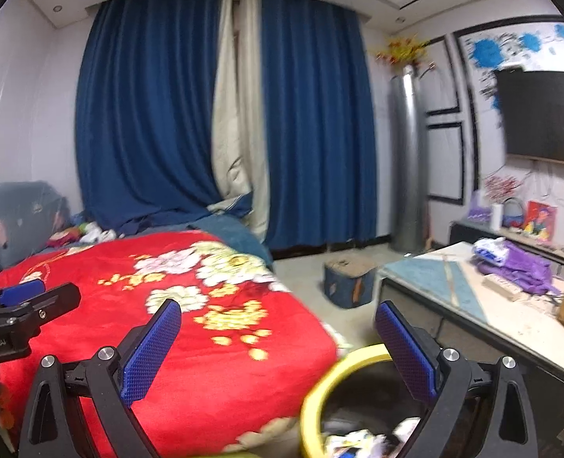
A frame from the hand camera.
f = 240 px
Estimate depth: the small blue stool at (x=349, y=285).
[1] 1.29 metres [2] 2.46 metres
1
If I'm looking through this camera, how far away is the point at (x=164, y=260)?
[1] 0.55 metres [2] 2.22 metres [3] 1.39 metres [4] 0.87 metres
1
Work out how far the beige curtain at (x=237, y=136) is from the camera's viewpoint.
[1] 0.94 metres [2] 1.72 metres
2
Measure the straight-line distance from the beige curtain at (x=237, y=136) to the small blue stool at (x=349, y=285).
[1] 0.35 metres [2] 0.68 metres [3] 1.32 metres
3
Which is the closer of the two, the yellow trash bin at (x=316, y=402) or the point at (x=438, y=147)?
[1] the point at (x=438, y=147) [2] the yellow trash bin at (x=316, y=402)
2
Nearer to camera: the point at (x=324, y=229), or the point at (x=364, y=285)?
[1] the point at (x=364, y=285) [2] the point at (x=324, y=229)
1
Can you tell how far the point at (x=231, y=182) is from the camera?
[1] 2.92 metres [2] 1.74 metres
2
